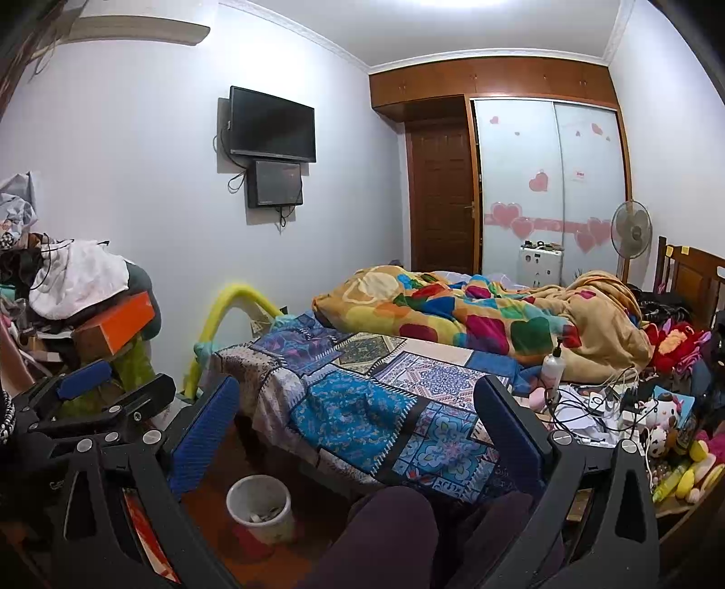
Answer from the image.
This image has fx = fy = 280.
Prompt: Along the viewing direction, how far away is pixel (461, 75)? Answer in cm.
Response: 187.2 cm

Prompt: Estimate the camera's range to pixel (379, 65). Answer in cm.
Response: 219.1 cm

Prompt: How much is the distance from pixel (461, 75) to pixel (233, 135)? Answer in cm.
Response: 219.8 cm

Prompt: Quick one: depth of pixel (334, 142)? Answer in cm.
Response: 205.2 cm

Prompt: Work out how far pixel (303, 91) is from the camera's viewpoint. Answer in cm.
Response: 164.9 cm

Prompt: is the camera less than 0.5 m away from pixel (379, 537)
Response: yes

